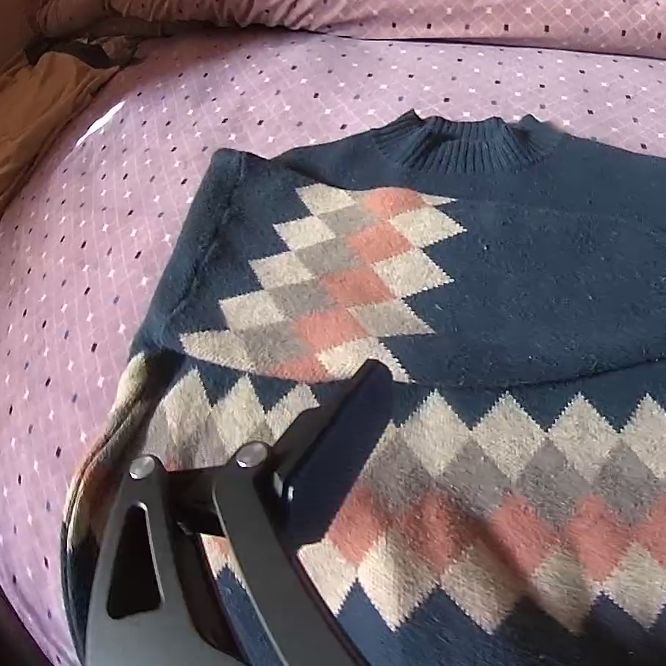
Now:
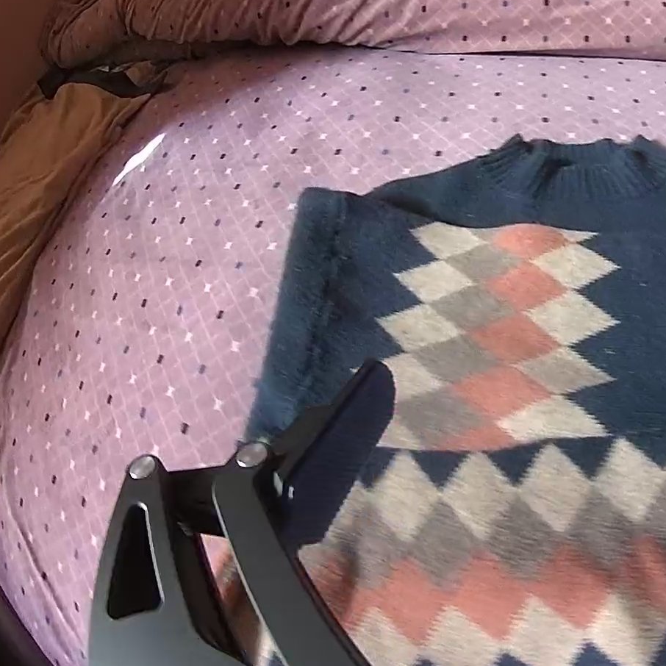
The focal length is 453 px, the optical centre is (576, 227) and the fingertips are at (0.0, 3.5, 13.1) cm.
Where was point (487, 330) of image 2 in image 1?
[334, 277]
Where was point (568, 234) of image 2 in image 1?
[428, 198]
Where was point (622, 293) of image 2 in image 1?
[464, 255]
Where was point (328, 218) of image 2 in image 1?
[229, 174]
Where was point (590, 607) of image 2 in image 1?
[362, 545]
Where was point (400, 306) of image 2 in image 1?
[270, 252]
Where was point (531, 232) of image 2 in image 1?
[394, 195]
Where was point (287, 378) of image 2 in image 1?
[169, 302]
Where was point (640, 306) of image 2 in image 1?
[478, 268]
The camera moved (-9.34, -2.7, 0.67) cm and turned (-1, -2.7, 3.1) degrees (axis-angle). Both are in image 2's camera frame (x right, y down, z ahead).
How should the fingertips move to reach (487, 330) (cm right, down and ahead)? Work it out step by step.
In image 1: (334, 277)
Lens distortion: too large to triangulate
Depth ~ 27.6 cm
Right of the camera ~ -5.6 cm
Down from the camera ~ 6.5 cm
Offset = (right, down, depth) - fingertips = (-5.6, 6.5, 27.6) - (0.0, 3.5, 13.1) = (-5.6, 3.0, 14.5) cm
Between the fingers? no
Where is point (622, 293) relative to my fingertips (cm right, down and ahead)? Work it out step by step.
In image 1: (464, 255)
Lens distortion: small
Without the rotation = (464, 255) rotated by (1, 2.7, -3.1) degrees = (488, 252)
Disparity in x = 488 - 622 = -134 px
Pixels from centre = 488 - 576 = -88 px
Depth = (focal length * move right - pixels from centre * move ahead) / disparity = (453 * (-9.34) - (-88) * 0.67) / (-134) = (-4231.02 - (-58.96)) / (-134) = -4172.06 / (-134) = 31.1 cm
Right of the camera = (x - centre x) * depth / focal length = (622 - 576) * 31.1 / 453 = 3.2 cm
Down from the camera = (y - centre y) * depth / focal length = (293 - 227) * 31.1 / 453 = 4.5 cm
Offset = (right, down, depth) - fingertips = (3.2, 4.5, 31.1) - (0.0, 3.5, 13.1) = (3.2, 1.0, 18.0) cm
Between the fingers? no
